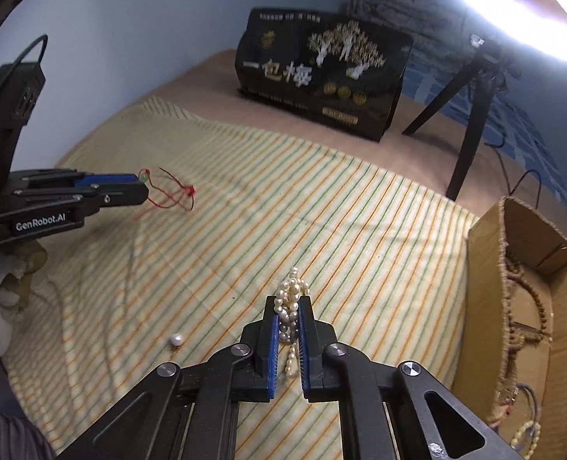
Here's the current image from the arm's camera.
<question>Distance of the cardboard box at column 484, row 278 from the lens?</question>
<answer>12.9 cm</answer>
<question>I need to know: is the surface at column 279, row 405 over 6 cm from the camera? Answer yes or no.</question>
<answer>yes</answer>
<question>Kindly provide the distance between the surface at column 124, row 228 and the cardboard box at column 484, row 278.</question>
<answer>31.6 cm</answer>
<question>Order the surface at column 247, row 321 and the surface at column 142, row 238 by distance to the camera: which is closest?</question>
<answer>the surface at column 247, row 321</answer>
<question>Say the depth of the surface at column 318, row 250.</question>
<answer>18.5 cm</answer>
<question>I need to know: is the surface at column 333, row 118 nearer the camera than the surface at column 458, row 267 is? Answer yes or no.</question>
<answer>no</answer>
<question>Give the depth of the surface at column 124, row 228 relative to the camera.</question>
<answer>19.8 cm</answer>
